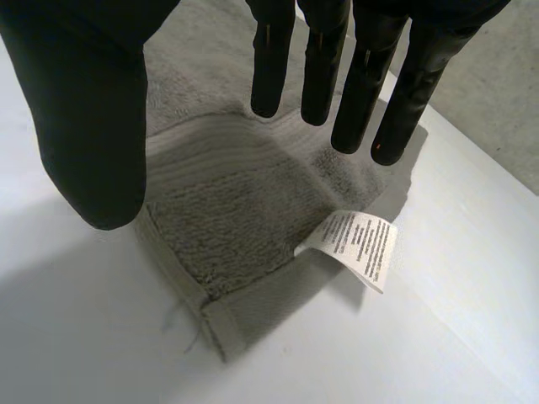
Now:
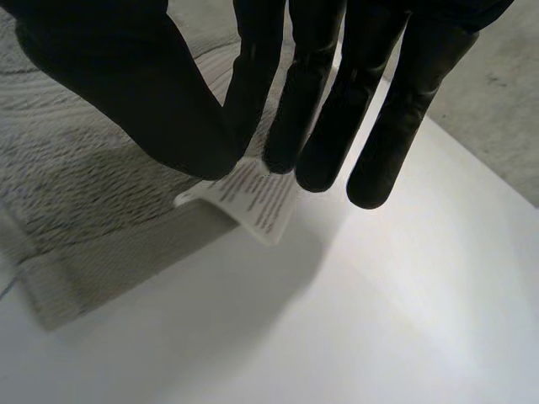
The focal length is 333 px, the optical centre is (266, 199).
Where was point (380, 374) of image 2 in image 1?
out of view
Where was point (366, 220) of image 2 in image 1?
[445, 270]
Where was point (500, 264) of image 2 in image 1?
out of view
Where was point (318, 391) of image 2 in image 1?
out of view
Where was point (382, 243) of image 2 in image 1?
[462, 294]
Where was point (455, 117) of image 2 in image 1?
[510, 151]
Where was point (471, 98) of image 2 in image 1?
[528, 132]
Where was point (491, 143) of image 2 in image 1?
out of view
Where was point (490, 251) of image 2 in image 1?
out of view
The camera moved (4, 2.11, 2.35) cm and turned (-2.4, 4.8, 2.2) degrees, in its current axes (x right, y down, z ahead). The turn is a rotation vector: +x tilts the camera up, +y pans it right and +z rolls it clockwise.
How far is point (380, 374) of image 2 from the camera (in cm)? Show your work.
Match in image 1: out of view, so can't triangulate
Depth by eye ≈ 13.8 cm
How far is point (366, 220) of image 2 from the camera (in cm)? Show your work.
Match in image 1: (445, 270)
Lens distortion: small
Without the rotation = (445, 270) rotated by (2.4, -4.8, -2.2) degrees = (412, 247)
Shift in x = 412 - 366 = 46 px
Pixels from centre = 412 - 266 = 146 px
Depth = (focal length × move right - pixels from centre × move ahead) / shift = (333 × 4 - 146 × 2.35) / 46 = (1332 - 343.1) / 46 = 988.9 / 46 = 21.5 cm
